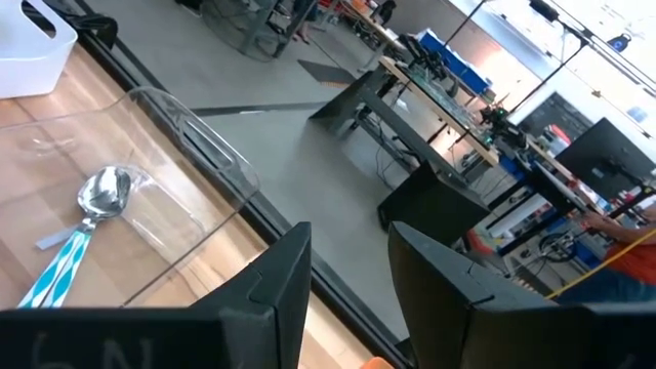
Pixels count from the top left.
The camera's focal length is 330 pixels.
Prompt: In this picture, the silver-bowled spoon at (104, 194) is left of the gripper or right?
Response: Left

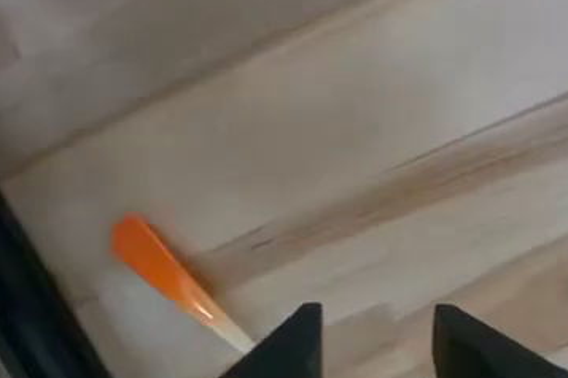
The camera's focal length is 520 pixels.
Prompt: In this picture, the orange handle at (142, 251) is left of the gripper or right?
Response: Left

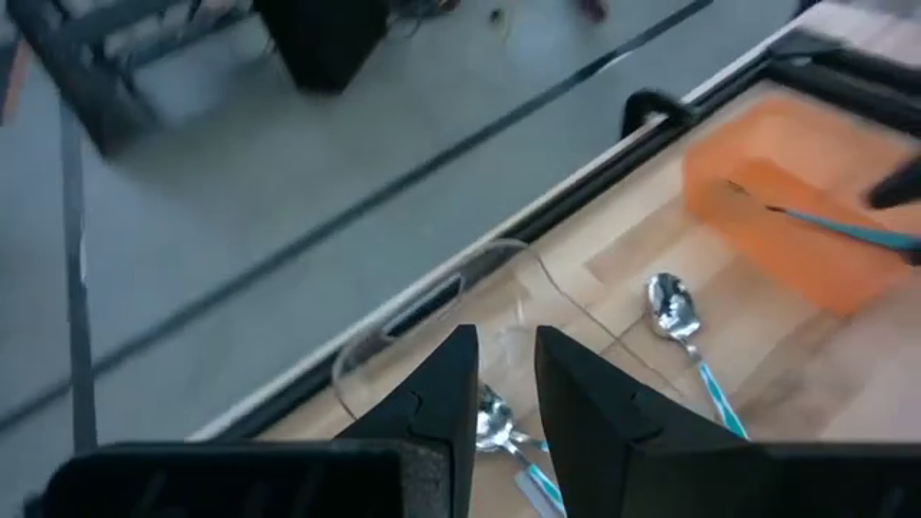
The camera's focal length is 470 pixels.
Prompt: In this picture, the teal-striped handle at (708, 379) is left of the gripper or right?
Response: Right

